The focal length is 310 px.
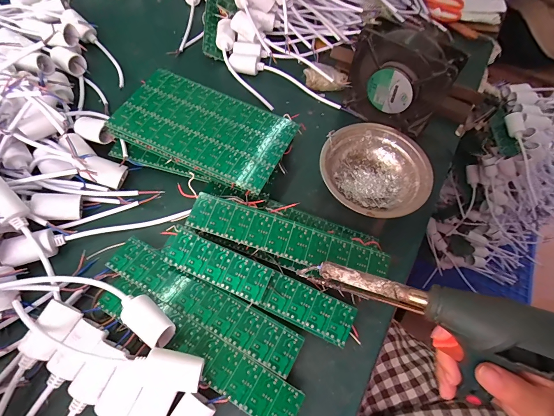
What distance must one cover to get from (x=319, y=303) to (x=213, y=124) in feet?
0.780

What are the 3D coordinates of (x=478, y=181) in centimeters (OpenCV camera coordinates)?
(46.5, -6.0, 72.1)

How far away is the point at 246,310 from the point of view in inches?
11.82

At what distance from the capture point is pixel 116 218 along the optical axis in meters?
0.356

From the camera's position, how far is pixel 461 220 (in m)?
0.774

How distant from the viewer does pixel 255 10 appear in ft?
1.616

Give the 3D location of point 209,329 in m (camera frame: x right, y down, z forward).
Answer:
(-0.062, 0.112, 0.289)

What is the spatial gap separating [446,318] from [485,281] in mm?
745

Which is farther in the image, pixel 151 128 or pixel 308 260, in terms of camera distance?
pixel 151 128

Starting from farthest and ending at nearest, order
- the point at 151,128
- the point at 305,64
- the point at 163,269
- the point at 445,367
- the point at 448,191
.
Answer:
the point at 448,191 > the point at 305,64 > the point at 151,128 > the point at 163,269 > the point at 445,367

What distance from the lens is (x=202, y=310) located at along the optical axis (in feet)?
0.974

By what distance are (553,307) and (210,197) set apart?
1.464 meters

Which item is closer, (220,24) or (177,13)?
(220,24)

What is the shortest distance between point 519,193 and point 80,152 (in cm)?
87.9

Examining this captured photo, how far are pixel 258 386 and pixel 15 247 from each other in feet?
0.868

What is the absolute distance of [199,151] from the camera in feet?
1.172

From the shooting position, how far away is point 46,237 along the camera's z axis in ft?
1.028

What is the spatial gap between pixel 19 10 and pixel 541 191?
1149 millimetres

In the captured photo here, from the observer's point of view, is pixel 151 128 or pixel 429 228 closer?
pixel 151 128

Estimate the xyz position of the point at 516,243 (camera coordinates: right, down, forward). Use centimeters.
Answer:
(61.8, 9.3, 80.7)

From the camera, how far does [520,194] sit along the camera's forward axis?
73.6cm

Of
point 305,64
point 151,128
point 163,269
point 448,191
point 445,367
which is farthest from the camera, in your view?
point 448,191

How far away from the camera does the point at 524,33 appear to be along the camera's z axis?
2.791 ft
